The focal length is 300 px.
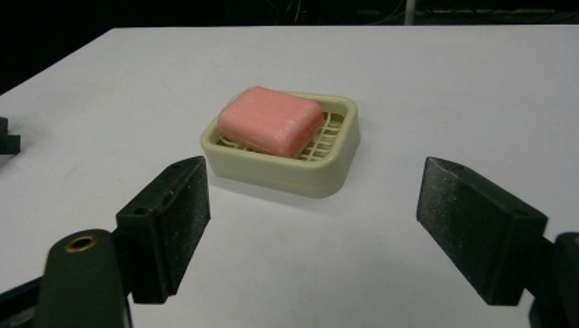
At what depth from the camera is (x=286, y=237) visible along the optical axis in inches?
8.18

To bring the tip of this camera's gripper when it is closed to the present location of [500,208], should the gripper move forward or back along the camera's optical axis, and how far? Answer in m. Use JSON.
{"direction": "back", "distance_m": 0.043}

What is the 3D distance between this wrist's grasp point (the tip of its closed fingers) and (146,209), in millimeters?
61

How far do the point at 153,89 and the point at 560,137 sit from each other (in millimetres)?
431

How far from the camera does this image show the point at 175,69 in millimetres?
428

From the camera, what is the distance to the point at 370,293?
0.17 meters

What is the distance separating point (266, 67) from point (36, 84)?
412mm

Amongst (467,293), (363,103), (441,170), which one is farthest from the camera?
(363,103)

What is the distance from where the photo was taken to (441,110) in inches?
10.32

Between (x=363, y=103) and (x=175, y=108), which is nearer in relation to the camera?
(x=363, y=103)

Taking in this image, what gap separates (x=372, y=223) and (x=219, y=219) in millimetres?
114

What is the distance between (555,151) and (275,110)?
207mm

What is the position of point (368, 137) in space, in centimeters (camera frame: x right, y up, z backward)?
(6.9, 2.3, -25.8)

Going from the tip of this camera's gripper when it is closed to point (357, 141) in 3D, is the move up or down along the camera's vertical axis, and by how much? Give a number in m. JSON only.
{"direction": "up", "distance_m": 0.025}

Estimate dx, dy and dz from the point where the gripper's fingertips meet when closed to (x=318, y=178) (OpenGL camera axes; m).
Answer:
(0.012, -0.004, -0.098)

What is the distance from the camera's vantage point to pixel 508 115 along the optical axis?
24.3cm

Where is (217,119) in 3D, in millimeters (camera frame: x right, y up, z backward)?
(-59, 37, -248)

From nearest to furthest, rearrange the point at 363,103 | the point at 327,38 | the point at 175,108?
the point at 363,103
the point at 175,108
the point at 327,38

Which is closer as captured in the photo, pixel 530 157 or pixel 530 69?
pixel 530 157

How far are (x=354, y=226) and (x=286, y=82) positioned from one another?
7.92 inches

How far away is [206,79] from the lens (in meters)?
0.39

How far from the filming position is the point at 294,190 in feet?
0.74

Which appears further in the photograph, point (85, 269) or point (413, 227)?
point (413, 227)

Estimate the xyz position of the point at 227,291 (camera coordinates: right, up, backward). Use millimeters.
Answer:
(-39, -82, -189)

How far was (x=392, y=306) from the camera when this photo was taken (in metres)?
0.17

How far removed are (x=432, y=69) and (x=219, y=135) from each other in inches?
8.90

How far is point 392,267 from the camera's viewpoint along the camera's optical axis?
0.590 feet
